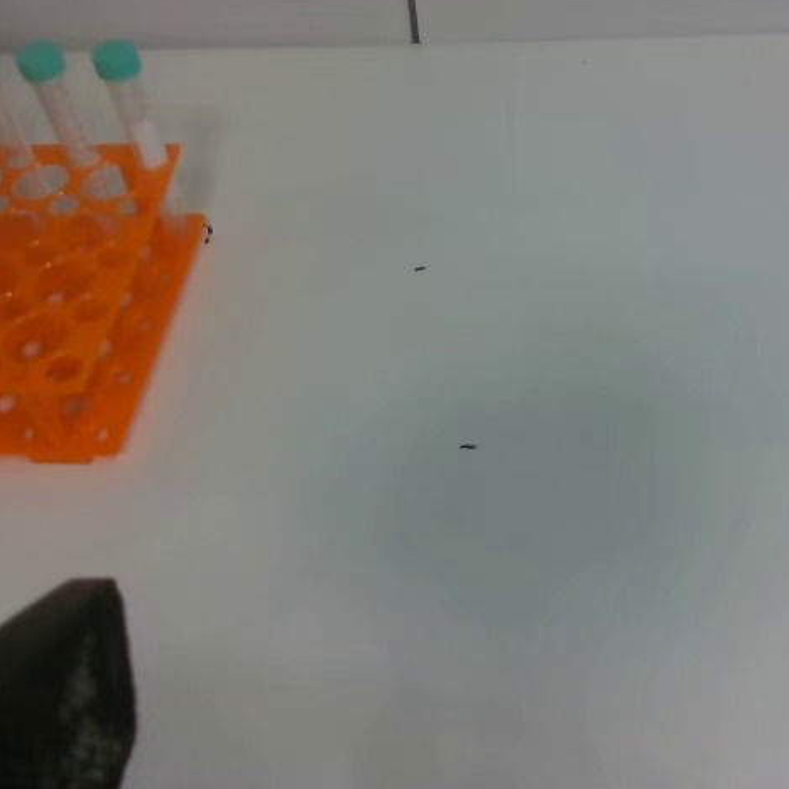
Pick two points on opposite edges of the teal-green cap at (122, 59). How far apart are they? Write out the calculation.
True size: about 2.0 cm
Endpoints: (95, 64), (137, 57)
Apparent size = sqrt((137 - 95)^2 + (64 - 57)^2) = 43 px
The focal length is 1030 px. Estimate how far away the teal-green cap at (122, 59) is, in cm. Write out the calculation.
Distance = focal length * true size / apparent size = 1030 * 2.0 / 43 = 47.9 cm
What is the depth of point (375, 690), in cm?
39.4
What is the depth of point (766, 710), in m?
0.383
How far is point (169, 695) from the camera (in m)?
0.395
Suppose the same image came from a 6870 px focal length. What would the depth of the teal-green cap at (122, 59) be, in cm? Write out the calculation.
Distance = focal length * true size / apparent size = 6870 * 2.0 / 43 = 319.5 cm
